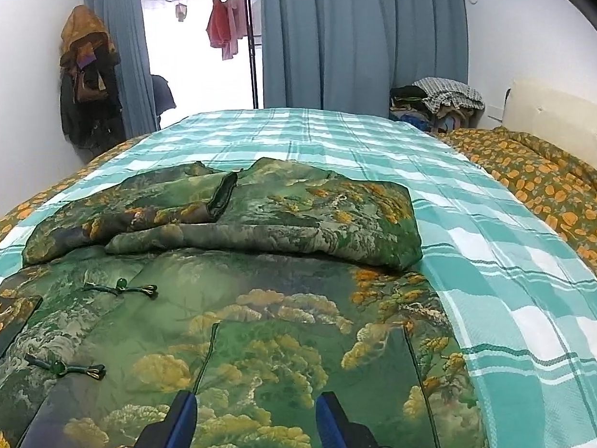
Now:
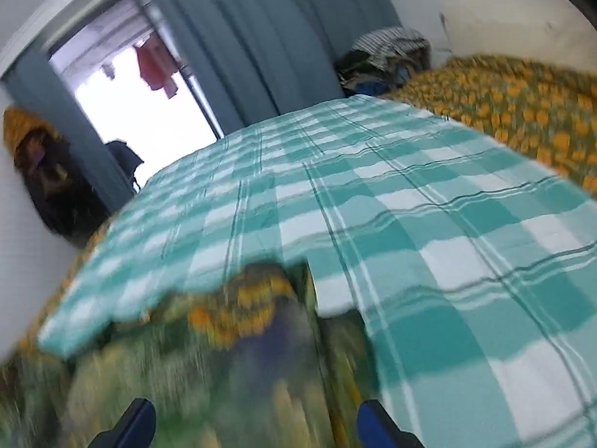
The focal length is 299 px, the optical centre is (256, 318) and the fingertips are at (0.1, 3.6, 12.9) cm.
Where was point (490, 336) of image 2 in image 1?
[499, 290]
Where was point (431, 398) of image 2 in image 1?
[464, 303]
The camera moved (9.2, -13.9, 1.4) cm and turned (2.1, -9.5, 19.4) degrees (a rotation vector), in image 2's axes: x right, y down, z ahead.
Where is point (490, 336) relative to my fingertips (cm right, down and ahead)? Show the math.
Same point in image 1: (499, 290)
Lens distortion: too large to triangulate
Depth by eye ≈ 20.2 cm
Right of the camera ≈ 20.6 cm
Down from the camera ≈ 1.5 cm
From the fingertips = (right, down, depth) − fingertips = (20.6, 1.5, 20.2) − (0.1, 3.6, 12.9) = (20.5, -2.1, 7.3) cm
Between the fingers? no
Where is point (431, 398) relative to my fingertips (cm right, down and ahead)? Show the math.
Same point in image 1: (464, 303)
Lens distortion: too large to triangulate
Depth by eye ≈ 19.4 cm
Right of the camera ≈ 13.4 cm
Down from the camera ≈ 6.1 cm
From the fingertips = (right, down, depth) − fingertips = (13.4, 6.1, 19.4) − (0.1, 3.6, 12.9) = (13.3, 2.5, 6.5) cm
Between the fingers? no
